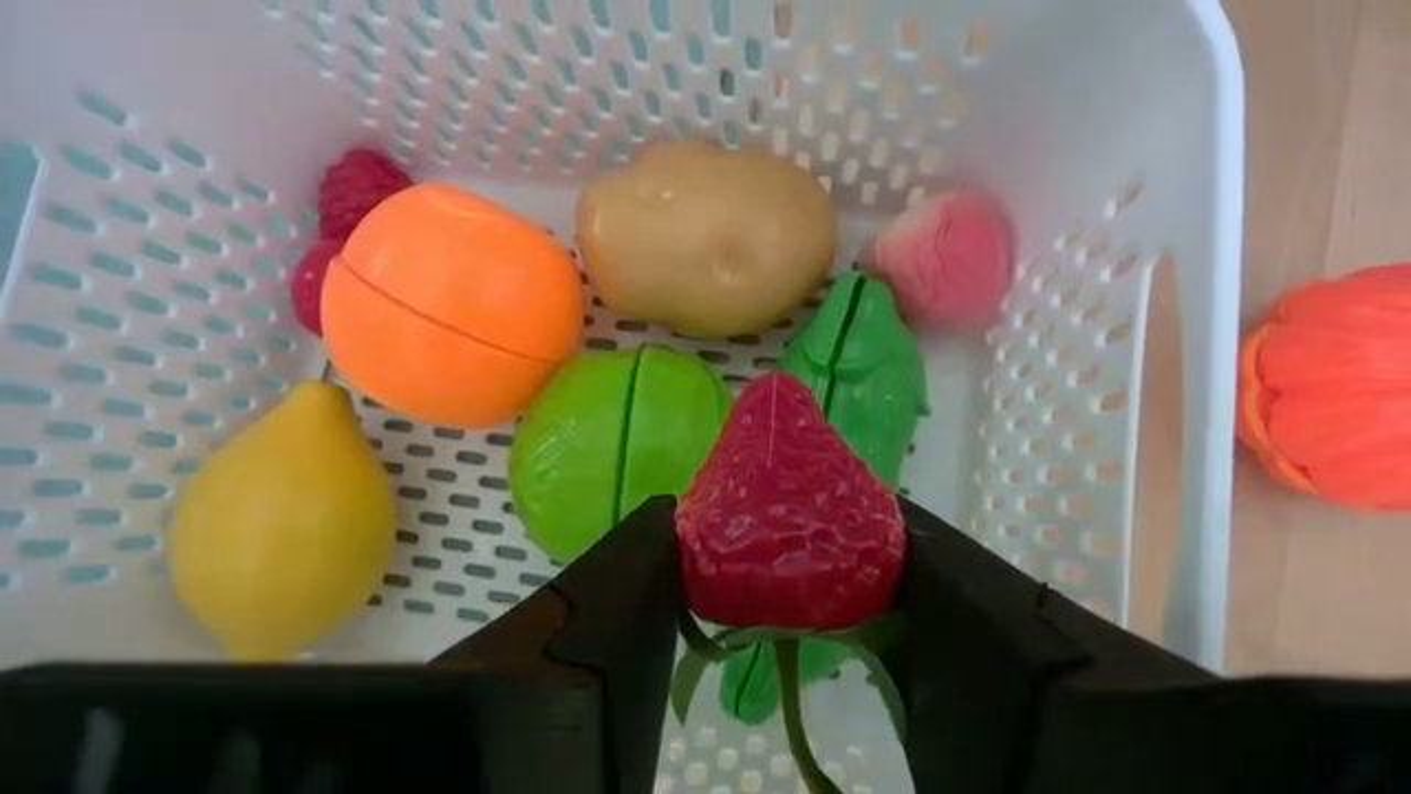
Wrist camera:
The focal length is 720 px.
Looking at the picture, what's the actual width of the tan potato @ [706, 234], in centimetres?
approximately 5.7cm
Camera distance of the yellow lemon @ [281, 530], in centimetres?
approximately 13.8cm
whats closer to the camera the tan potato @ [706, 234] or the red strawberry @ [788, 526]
the red strawberry
